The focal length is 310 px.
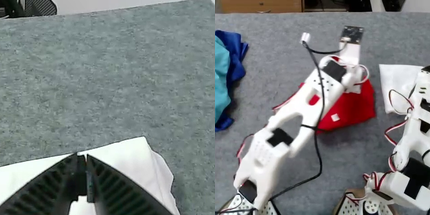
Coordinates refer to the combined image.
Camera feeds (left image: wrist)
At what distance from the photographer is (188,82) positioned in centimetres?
34.0

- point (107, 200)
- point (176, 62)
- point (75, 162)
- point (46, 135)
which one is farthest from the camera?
point (176, 62)

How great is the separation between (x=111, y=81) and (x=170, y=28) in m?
0.137

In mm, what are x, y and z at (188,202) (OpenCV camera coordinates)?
(65, 76, 241)

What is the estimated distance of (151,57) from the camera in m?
0.359

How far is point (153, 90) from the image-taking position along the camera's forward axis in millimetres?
323

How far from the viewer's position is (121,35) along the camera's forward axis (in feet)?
1.244

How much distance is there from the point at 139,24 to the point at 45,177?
32.3 cm

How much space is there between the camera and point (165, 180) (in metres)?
0.218

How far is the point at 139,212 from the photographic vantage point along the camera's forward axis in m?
0.097

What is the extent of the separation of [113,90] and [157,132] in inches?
2.53

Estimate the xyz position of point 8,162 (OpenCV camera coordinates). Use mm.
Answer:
(-79, 44, 242)

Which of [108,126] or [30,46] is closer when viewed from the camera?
[108,126]

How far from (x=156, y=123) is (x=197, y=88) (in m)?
0.076

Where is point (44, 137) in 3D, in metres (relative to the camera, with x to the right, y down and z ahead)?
(-0.055, 0.026, 0.264)

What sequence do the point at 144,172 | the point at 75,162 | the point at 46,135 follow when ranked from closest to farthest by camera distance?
the point at 75,162 < the point at 144,172 < the point at 46,135

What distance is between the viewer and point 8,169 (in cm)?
21.3

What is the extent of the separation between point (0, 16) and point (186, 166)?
4.232 feet

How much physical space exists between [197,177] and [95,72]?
0.149 meters

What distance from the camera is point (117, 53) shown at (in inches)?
14.01

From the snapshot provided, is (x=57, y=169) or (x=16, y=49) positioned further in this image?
(x=16, y=49)

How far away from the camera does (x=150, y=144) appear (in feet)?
0.904
